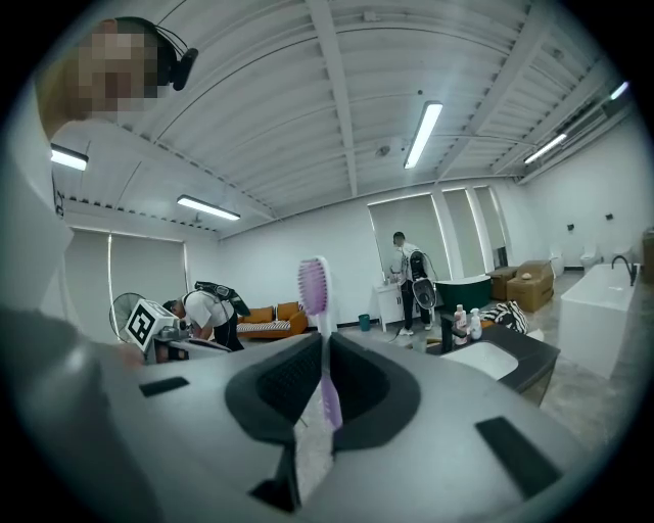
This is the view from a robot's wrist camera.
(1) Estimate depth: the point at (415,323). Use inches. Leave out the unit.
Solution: 97.3
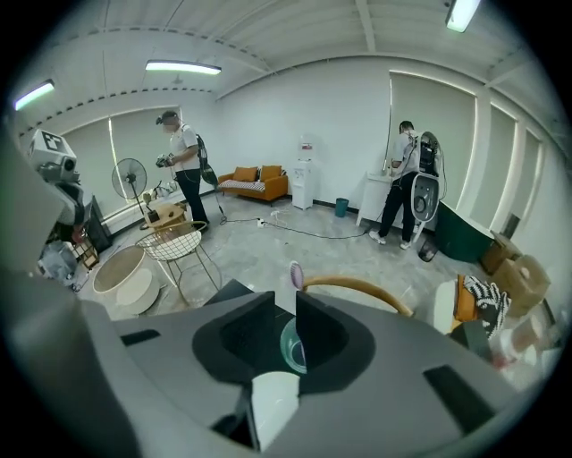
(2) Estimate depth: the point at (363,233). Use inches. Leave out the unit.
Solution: 69.4
